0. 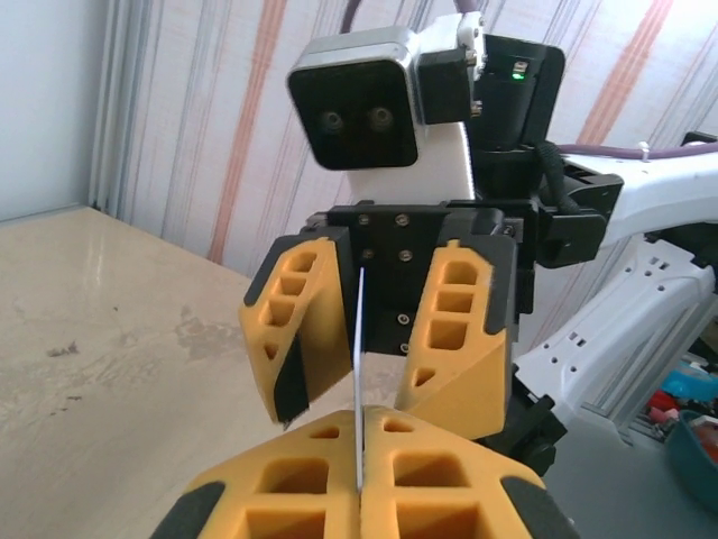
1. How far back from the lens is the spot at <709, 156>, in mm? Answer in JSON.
{"answer_mm": 363}
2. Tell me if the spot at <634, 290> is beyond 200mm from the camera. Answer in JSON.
{"answer": true}
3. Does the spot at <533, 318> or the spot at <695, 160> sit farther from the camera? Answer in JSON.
{"answer": "spot at <533, 318>"}
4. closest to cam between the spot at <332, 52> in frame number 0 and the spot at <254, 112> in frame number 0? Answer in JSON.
{"answer": "spot at <332, 52> in frame number 0"}
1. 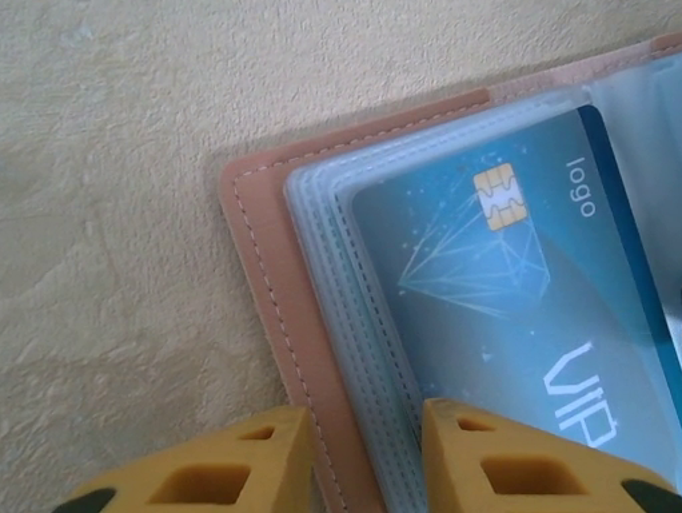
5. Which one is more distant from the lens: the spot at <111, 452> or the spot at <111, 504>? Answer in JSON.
{"answer": "spot at <111, 452>"}
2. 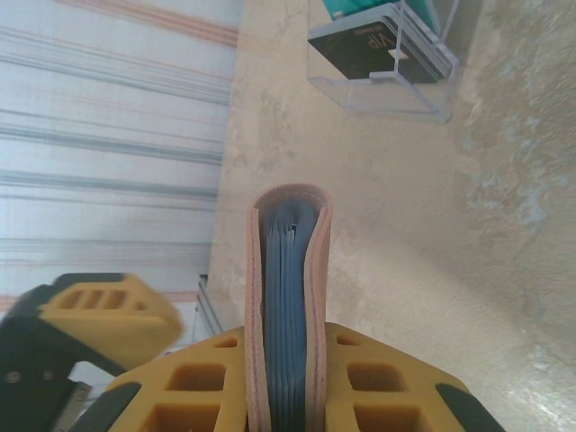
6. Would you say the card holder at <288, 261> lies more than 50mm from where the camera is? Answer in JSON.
{"answer": true}
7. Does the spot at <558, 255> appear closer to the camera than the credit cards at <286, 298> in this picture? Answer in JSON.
{"answer": false}
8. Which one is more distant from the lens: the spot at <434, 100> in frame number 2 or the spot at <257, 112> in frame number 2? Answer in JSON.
{"answer": "spot at <257, 112> in frame number 2"}
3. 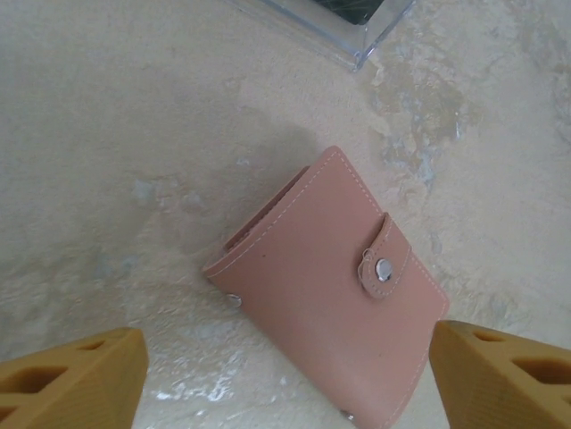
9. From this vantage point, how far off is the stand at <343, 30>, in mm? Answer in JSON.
{"answer_mm": 188}
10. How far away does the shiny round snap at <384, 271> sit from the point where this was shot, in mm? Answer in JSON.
{"answer_mm": 150}
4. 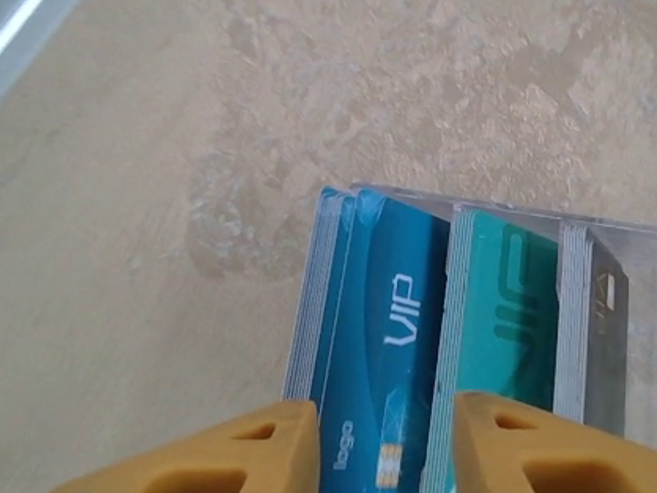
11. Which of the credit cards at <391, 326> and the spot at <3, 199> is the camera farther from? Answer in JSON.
{"answer": "spot at <3, 199>"}
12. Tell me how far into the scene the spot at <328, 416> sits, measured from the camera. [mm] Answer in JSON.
{"answer_mm": 166}
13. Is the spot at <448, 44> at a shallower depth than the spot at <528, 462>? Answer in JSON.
{"answer": false}
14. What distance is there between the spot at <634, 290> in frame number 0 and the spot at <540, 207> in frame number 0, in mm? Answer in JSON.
{"answer_mm": 241}
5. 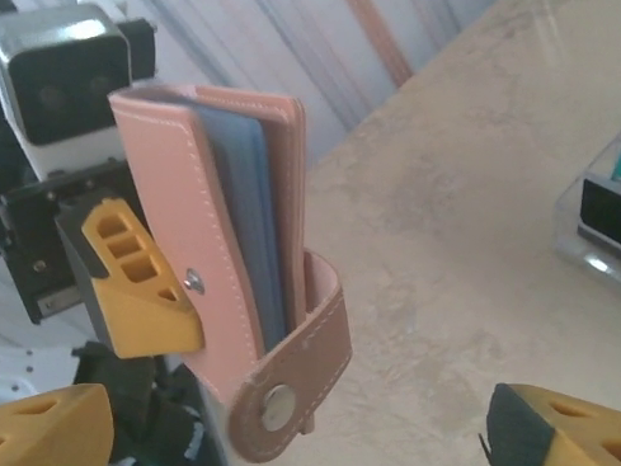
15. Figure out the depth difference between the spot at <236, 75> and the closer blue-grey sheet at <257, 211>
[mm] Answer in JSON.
{"answer_mm": 570}
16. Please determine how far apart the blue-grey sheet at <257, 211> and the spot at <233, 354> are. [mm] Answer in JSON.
{"answer_mm": 48}
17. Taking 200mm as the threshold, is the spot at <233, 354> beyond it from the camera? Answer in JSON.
{"answer": false}
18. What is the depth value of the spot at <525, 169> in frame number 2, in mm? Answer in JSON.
{"answer_mm": 168}
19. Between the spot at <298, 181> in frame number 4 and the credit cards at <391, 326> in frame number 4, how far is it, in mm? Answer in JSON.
{"answer_mm": 103}
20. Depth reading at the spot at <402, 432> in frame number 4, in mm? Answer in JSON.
{"answer_mm": 177}
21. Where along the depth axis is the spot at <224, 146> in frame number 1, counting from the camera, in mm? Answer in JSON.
{"answer_mm": 99}
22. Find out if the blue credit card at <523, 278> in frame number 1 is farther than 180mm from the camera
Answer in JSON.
{"answer": false}
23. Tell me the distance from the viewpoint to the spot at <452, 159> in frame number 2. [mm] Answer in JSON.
{"answer_mm": 206}
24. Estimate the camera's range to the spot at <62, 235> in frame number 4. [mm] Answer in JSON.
{"answer_mm": 283}
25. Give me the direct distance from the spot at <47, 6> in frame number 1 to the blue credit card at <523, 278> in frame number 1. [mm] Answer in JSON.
{"answer_mm": 100}
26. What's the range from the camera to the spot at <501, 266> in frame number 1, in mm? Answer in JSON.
{"answer_mm": 96}
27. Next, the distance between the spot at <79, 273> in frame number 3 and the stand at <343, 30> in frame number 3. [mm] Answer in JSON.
{"answer_mm": 173}
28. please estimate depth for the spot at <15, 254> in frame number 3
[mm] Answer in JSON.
{"answer_mm": 114}
